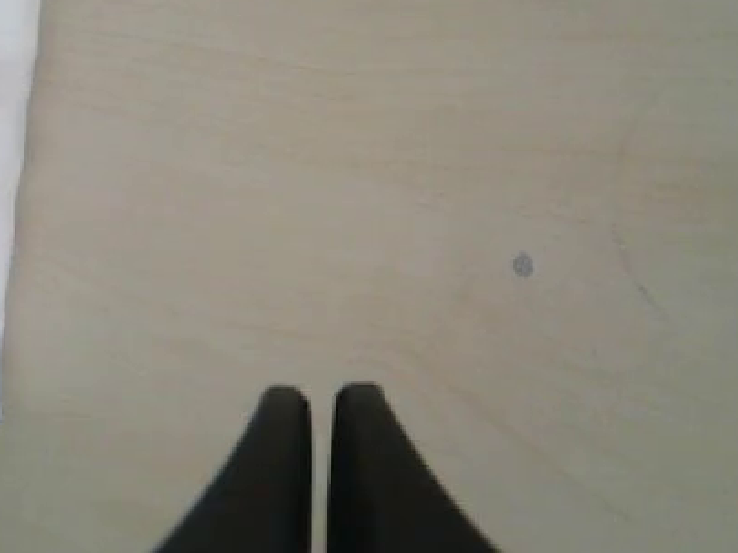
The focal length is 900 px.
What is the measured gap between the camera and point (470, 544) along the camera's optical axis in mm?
83

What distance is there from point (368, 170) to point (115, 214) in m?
0.075

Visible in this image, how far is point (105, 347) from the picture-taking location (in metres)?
0.242

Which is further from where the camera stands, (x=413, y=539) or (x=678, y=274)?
(x=678, y=274)

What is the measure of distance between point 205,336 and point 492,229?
8.1 centimetres

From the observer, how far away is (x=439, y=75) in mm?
185

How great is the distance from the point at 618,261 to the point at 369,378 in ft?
0.205

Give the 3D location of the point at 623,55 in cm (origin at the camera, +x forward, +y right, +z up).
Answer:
(16.7, 4.7, 4.1)

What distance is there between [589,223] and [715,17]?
0.044 meters

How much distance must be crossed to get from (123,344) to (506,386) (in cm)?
10.5

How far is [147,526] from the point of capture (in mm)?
247

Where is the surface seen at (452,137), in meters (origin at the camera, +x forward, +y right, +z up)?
(0.187, 0.017, 0.029)

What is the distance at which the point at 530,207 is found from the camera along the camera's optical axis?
18.3 centimetres

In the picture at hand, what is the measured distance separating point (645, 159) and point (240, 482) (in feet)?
0.362

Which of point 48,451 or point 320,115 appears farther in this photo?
point 48,451

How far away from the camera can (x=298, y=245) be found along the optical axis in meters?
0.209

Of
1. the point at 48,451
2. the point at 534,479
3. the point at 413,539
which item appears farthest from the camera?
the point at 48,451

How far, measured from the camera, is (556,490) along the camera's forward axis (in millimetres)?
192

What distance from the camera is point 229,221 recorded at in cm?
21.7

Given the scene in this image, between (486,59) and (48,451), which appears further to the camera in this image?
(48,451)

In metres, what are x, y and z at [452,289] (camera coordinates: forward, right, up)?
(0.194, 0.018, -0.003)

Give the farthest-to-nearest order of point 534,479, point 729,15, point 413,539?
1. point 534,479
2. point 729,15
3. point 413,539

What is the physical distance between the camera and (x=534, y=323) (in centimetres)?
18.7
